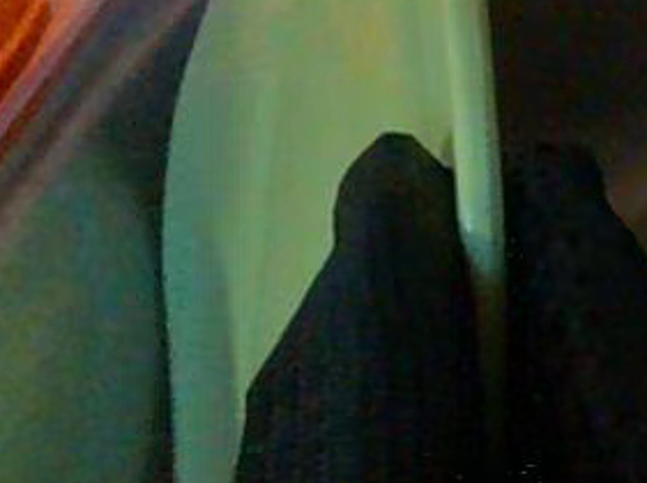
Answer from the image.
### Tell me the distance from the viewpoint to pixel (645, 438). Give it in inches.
around 2.4 in

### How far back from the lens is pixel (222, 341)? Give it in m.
around 0.246 m

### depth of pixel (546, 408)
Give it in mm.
around 68 mm

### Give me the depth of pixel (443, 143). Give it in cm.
around 8.5 cm

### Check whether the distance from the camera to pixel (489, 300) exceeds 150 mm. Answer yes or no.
no

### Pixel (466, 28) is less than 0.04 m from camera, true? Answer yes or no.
no

